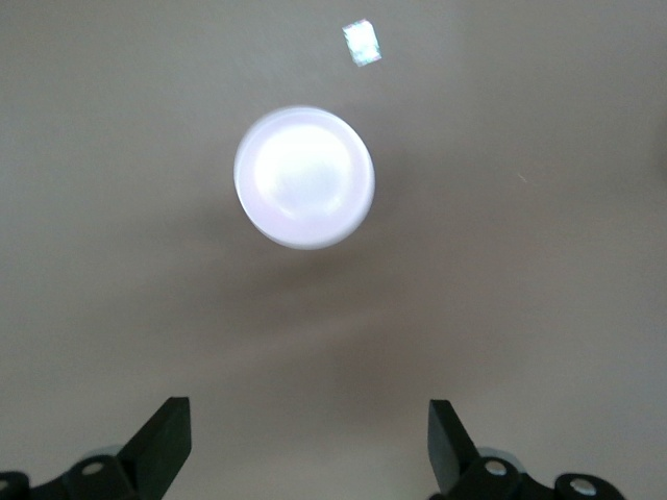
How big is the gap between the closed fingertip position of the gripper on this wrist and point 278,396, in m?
0.337

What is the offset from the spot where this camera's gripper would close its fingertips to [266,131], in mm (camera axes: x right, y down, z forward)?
(-55, -176, 210)

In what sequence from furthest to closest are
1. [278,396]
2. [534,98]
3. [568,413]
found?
[568,413]
[278,396]
[534,98]

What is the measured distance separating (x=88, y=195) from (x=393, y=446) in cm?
45.7

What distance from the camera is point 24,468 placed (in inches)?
18.73

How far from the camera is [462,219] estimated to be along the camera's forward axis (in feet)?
1.404

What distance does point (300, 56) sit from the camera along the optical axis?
0.363m

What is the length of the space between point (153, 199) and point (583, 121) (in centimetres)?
43.6

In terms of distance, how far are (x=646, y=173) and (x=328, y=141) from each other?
0.345 m

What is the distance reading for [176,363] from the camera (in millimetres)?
452

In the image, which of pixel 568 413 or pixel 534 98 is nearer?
pixel 534 98

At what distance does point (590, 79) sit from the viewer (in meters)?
0.393

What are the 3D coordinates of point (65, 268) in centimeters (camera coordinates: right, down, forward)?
(-27.5, 1.4, 40.5)

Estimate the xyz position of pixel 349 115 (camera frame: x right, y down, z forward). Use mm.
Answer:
(12, -133, 384)

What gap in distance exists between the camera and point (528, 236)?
442 millimetres

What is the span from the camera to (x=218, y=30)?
350 millimetres

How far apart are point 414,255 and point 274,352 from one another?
191 millimetres

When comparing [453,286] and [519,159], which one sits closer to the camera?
[519,159]

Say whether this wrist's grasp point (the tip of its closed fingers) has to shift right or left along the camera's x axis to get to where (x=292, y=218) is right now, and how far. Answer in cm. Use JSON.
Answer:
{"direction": "left", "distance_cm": 3.4}

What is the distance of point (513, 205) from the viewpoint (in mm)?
428

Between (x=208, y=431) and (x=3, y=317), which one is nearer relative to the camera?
(x=3, y=317)

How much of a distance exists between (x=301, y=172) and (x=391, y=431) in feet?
1.128

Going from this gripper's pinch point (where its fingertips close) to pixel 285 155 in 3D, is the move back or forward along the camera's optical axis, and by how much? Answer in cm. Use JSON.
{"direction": "forward", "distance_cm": 22.4}

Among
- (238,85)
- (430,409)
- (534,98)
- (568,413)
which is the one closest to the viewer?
(430,409)

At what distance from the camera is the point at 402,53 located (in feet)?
1.214

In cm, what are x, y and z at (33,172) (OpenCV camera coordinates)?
(-28.2, -7.7, 37.3)

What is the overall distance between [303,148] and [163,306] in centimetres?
22.4
